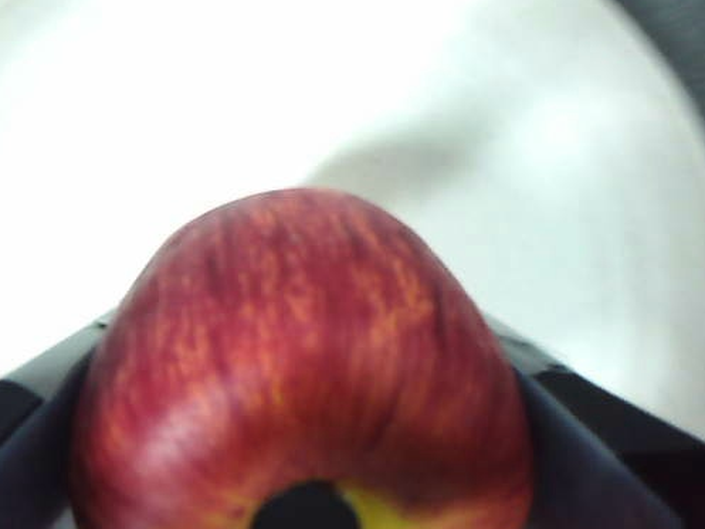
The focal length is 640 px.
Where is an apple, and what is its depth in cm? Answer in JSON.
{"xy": [294, 342], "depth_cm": 7.6}
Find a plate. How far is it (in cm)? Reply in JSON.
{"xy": [231, 36], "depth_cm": 15.8}
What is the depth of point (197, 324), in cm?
7.9
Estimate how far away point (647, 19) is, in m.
0.159
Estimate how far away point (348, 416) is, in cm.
7.6
